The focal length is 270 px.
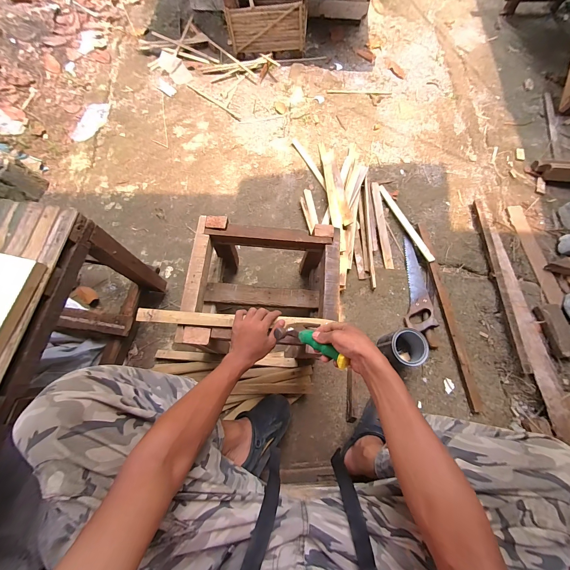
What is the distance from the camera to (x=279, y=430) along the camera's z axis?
0.734 m

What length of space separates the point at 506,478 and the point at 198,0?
87.77 inches

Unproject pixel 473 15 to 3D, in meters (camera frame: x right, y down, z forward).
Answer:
(1.052, -1.507, 1.508)

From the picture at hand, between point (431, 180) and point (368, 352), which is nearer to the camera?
point (368, 352)

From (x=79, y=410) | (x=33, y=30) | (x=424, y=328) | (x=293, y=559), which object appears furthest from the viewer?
(x=33, y=30)

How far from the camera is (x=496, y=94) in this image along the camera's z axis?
4.311 feet

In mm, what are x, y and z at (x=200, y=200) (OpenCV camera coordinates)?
(-343, -346, 1099)

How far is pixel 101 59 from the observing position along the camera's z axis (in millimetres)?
1366

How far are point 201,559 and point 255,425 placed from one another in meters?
0.316

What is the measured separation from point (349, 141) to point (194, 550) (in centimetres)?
137.0

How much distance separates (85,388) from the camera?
1.151 ft

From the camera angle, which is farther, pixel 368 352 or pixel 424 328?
pixel 424 328

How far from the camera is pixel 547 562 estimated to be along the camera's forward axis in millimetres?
358

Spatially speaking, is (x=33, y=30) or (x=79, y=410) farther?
(x=33, y=30)

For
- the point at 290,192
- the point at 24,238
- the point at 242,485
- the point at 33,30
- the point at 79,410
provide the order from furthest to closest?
the point at 33,30 → the point at 290,192 → the point at 24,238 → the point at 242,485 → the point at 79,410

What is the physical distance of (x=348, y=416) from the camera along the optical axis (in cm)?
83.4

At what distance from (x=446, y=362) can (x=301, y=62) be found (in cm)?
153.9

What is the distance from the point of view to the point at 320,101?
4.219ft

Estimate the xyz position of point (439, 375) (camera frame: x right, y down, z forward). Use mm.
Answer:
(509, 299, 890)

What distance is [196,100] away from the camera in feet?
4.230

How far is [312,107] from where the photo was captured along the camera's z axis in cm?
126.9

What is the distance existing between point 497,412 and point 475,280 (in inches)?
17.79

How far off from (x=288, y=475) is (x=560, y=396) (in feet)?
2.844
